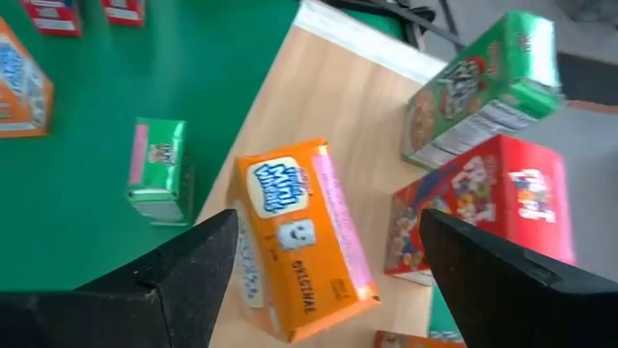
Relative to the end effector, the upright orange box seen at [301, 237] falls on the left.
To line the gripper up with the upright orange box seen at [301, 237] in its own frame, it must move 0.007 metres down.
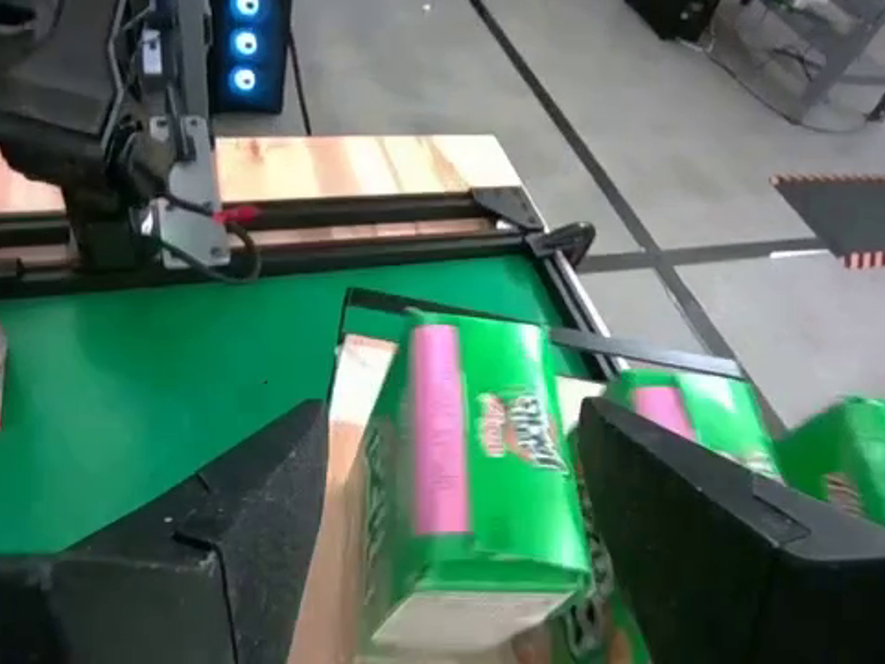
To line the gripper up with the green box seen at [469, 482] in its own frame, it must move 0.023 metres down.
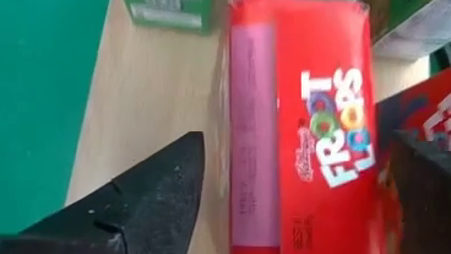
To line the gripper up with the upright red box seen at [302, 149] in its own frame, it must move 0.007 metres up.
